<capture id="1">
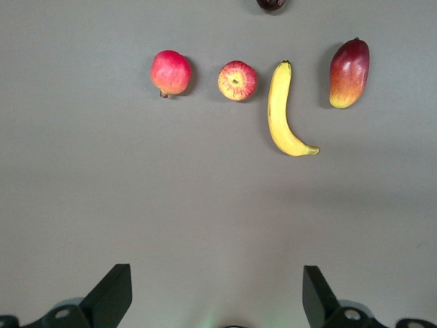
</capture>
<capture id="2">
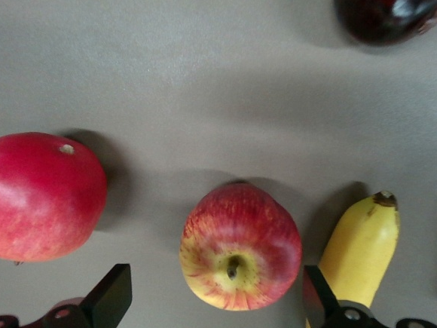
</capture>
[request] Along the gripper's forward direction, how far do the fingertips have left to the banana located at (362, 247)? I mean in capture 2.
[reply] 0.021 m
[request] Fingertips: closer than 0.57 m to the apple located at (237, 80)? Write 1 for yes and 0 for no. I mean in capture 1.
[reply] 1
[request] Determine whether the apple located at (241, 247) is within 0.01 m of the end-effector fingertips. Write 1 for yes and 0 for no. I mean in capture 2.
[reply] 0
